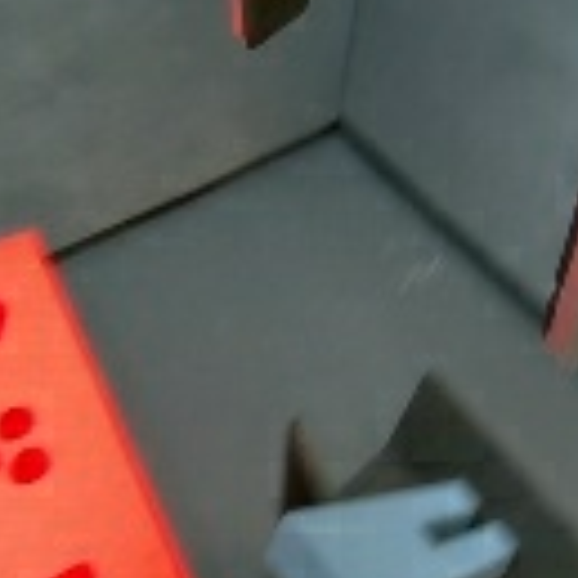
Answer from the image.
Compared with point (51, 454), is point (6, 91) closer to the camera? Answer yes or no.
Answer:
no
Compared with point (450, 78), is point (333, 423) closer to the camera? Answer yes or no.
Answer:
yes
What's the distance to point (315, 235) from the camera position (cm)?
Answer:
49.8
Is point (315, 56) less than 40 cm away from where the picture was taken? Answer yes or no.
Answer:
no
